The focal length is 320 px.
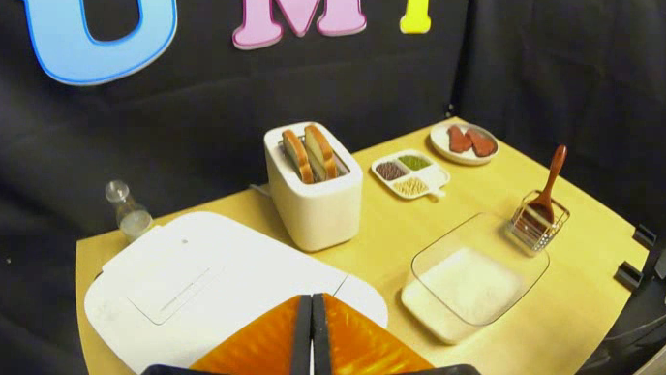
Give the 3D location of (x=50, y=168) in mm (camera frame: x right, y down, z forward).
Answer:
(-563, -23, 431)

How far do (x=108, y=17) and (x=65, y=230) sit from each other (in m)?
0.543

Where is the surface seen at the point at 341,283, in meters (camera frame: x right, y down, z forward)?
(0.009, 0.108, 0.294)

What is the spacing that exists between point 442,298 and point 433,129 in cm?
60.2

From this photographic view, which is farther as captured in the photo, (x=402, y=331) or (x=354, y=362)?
(x=402, y=331)

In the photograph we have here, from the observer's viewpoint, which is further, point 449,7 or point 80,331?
point 449,7

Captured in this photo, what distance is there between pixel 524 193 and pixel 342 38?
2.030 ft

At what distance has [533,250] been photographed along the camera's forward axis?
0.491m

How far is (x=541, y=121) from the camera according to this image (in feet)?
3.132

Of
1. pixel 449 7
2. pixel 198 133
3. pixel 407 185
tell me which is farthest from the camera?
pixel 449 7

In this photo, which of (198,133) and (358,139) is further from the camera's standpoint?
(358,139)

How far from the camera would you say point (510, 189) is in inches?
26.80

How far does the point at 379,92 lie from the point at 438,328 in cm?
69.3

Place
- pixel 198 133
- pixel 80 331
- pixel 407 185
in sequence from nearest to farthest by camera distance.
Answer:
pixel 80 331
pixel 198 133
pixel 407 185

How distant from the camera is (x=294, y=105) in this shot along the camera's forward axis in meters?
0.705

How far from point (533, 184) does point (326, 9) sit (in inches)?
27.94

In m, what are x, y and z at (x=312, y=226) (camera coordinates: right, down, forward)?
(-0.033, 0.073, 0.505)

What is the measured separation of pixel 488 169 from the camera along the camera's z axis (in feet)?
2.470

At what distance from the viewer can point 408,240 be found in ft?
1.867

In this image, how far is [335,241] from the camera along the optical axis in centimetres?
54.9

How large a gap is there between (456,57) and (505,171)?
516 mm

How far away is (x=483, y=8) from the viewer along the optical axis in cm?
80.5

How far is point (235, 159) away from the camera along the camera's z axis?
2.317 feet
